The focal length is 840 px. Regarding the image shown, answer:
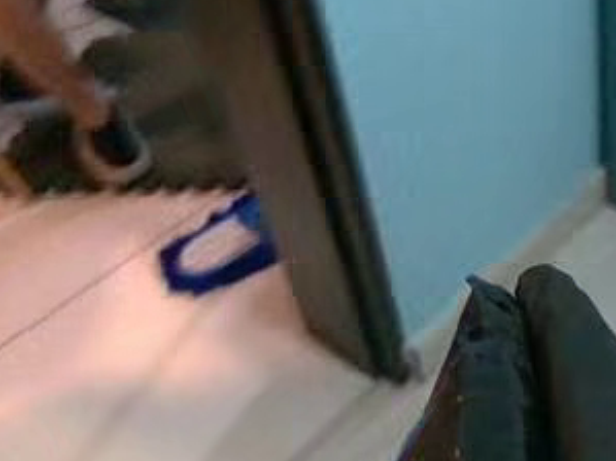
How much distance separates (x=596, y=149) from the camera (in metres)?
1.130

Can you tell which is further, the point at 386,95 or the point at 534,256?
the point at 534,256

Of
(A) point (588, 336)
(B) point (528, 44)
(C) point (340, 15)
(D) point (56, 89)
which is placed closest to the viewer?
(A) point (588, 336)

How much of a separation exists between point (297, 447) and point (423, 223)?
31.7 centimetres

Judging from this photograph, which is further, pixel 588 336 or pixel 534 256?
pixel 534 256

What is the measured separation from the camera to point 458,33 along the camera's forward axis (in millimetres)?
839

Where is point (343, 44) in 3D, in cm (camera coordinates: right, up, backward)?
(3.2, 16.6, -75.2)

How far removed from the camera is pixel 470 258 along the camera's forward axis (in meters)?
1.023

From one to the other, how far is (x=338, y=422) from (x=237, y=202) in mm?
456

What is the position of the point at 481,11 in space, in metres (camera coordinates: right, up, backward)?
(0.178, 0.226, -0.849)

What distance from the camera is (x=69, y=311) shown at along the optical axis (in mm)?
1282

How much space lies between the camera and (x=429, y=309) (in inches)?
39.60

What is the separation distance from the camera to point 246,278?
1253 mm

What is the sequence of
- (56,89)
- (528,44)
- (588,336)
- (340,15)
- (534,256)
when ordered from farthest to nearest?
1. (56,89)
2. (534,256)
3. (528,44)
4. (340,15)
5. (588,336)

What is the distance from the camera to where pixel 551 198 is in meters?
1.104

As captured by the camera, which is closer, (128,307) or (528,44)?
(528,44)

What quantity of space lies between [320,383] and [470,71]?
44.8 cm

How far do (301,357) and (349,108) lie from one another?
438 millimetres

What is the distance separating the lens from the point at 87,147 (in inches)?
57.40

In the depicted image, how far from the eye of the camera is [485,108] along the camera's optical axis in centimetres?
91.6

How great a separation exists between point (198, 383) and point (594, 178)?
0.608m

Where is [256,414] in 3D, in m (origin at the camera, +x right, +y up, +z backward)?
(-0.062, -0.230, -1.074)

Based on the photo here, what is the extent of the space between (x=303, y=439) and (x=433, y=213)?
324 millimetres
